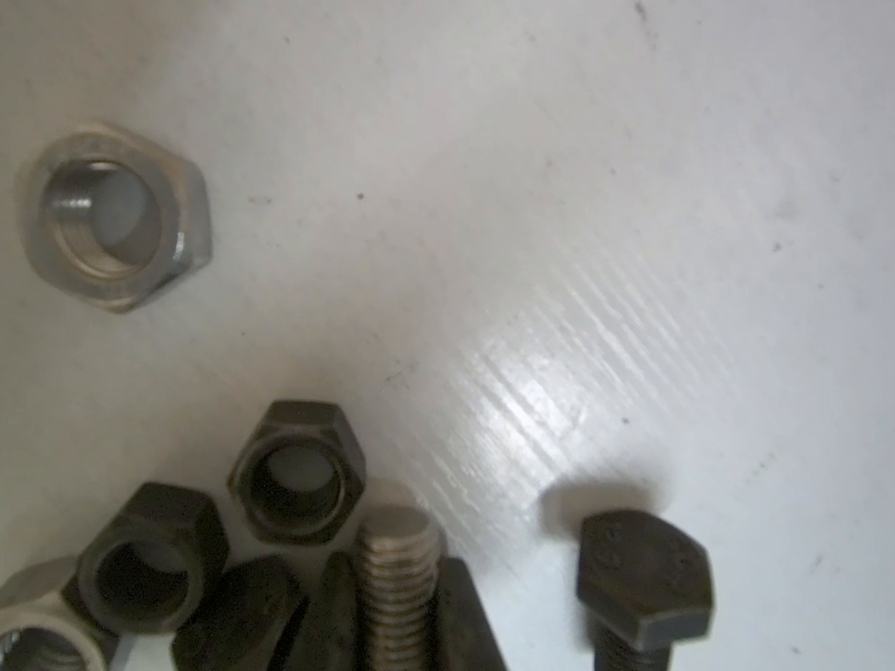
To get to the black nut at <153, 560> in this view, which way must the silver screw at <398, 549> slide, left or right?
left
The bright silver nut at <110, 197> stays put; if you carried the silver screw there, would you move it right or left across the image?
left
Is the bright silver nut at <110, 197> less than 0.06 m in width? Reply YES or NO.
YES
